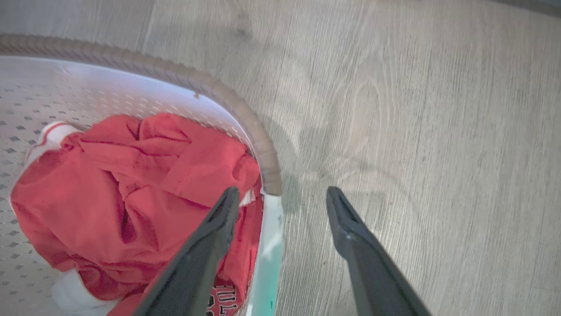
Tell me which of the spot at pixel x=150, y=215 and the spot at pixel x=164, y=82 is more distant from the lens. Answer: The spot at pixel x=150, y=215 sits farther back.
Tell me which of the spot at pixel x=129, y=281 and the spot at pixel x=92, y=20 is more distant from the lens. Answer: The spot at pixel x=92, y=20 sits farther back.
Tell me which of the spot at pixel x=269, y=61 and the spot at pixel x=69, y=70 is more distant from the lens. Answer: The spot at pixel x=269, y=61 sits farther back.
